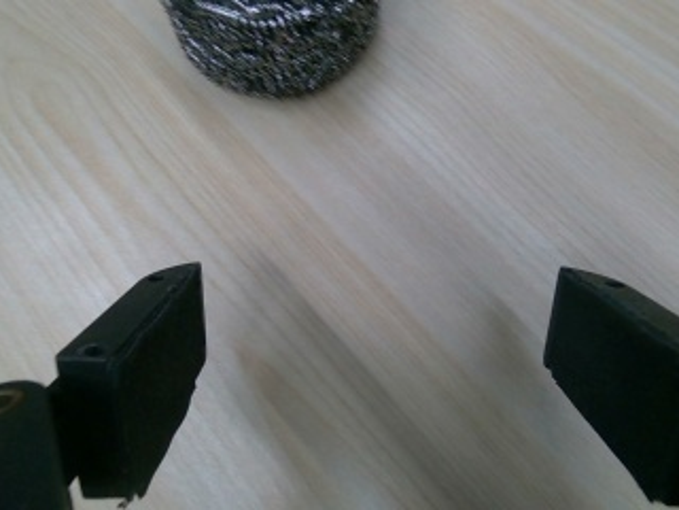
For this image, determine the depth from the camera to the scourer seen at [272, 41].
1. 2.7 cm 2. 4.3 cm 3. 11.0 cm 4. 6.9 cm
3.
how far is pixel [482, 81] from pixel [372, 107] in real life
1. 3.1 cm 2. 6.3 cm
1.
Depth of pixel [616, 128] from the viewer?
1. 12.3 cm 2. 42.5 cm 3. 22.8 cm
1.
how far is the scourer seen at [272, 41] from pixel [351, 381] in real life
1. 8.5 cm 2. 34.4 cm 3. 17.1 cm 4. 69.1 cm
1.
